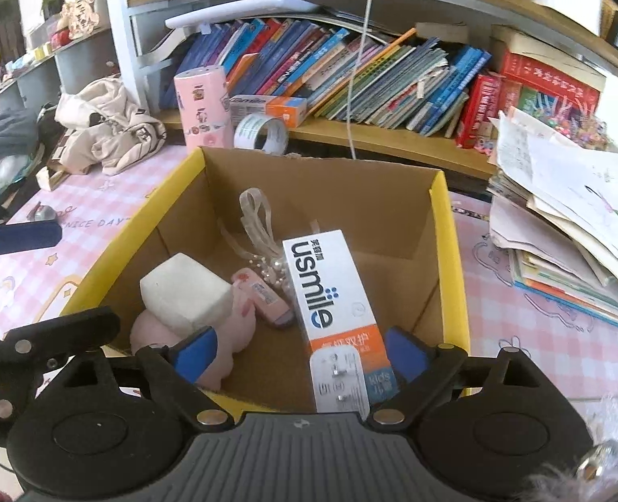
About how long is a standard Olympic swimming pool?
A standard Olympic swimming pool is 50 metres long.

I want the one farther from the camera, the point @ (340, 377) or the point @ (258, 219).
point @ (258, 219)

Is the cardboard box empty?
No, it isn't

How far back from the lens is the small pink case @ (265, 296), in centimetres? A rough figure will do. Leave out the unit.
28

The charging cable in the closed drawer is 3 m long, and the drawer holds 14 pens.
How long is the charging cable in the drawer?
3 m

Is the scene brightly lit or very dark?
Brightly lit

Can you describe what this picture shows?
A black gripper is held over an open cardboard box with yellow edges containing several small items, on a desk with a row of books behind it and a stack of papers to the right.

